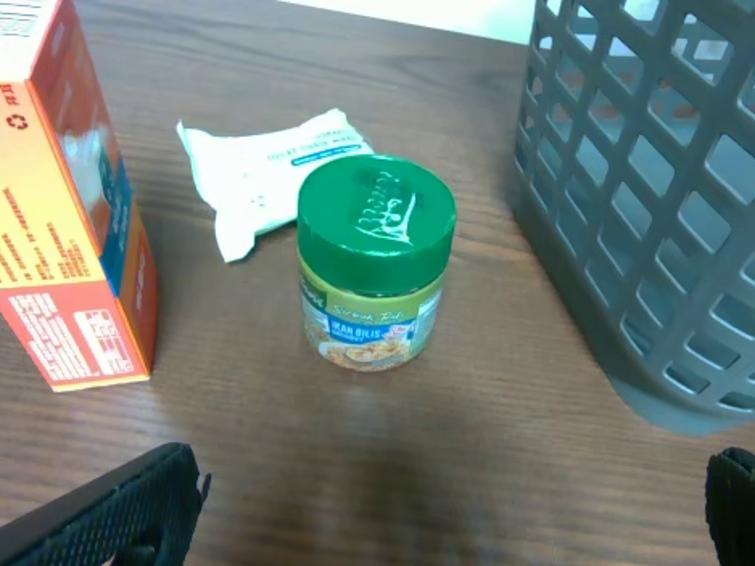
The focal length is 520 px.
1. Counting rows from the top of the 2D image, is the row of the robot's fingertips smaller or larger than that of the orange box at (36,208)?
Larger.
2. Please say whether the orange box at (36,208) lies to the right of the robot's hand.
No.
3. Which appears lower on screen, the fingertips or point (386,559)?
Point (386,559).
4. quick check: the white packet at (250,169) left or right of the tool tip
Left.
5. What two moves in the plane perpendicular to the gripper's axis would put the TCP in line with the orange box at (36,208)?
Left 0.129 m, up 0.025 m.
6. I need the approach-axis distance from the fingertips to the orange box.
Around 0.084 m.
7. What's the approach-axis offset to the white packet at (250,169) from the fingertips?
Around 0.217 m.
